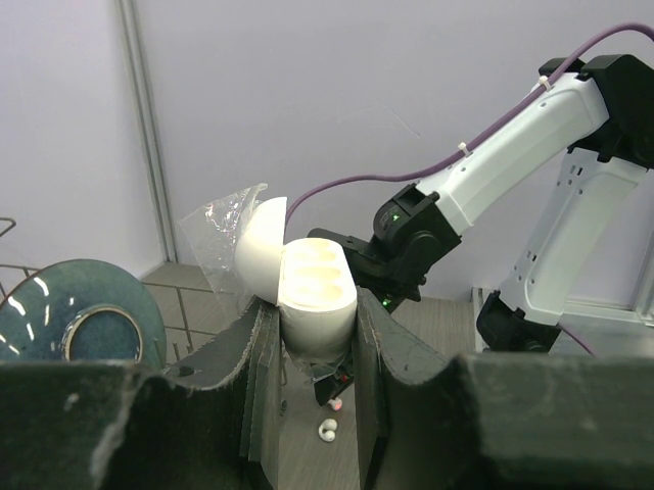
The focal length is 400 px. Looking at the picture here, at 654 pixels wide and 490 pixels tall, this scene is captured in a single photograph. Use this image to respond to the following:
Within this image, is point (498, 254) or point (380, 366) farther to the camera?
point (498, 254)

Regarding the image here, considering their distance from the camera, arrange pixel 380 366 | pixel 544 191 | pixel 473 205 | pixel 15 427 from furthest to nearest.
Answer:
1. pixel 544 191
2. pixel 473 205
3. pixel 380 366
4. pixel 15 427

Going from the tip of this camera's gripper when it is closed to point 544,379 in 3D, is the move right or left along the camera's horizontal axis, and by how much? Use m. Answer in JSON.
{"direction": "right", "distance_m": 0.021}

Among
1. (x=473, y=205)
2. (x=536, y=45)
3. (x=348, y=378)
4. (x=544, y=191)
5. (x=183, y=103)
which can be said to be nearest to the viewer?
(x=473, y=205)

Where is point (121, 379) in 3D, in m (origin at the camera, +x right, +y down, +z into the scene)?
(-0.017, 0.011, 0.033)

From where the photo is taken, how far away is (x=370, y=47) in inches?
27.90

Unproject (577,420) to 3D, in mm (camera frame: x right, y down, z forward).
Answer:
(20, 14, 31)

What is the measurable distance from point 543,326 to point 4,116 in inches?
32.27

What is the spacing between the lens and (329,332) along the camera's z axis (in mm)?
116

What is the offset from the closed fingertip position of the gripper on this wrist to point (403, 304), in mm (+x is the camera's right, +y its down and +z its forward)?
(149, 94, 630)

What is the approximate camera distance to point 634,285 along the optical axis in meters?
0.727

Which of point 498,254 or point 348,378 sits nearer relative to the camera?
point 348,378

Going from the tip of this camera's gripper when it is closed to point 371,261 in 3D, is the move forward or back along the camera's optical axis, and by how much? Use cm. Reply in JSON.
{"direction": "forward", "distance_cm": 24.8}

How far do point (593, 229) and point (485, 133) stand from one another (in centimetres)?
15.9

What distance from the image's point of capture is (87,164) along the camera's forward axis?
766mm

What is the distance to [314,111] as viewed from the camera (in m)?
0.780

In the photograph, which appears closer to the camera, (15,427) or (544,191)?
(15,427)

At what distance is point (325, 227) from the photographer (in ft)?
2.810

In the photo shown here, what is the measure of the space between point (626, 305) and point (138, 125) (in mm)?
1054

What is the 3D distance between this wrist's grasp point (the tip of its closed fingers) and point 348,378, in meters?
0.337

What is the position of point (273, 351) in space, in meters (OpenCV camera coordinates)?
(-0.013, 0.025, 0.094)

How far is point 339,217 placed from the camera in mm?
840

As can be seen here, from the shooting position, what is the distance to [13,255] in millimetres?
653

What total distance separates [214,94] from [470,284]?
65.8 centimetres

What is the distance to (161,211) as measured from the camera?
0.963 m

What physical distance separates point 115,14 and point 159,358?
2.284 ft

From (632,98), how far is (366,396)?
40.6 cm
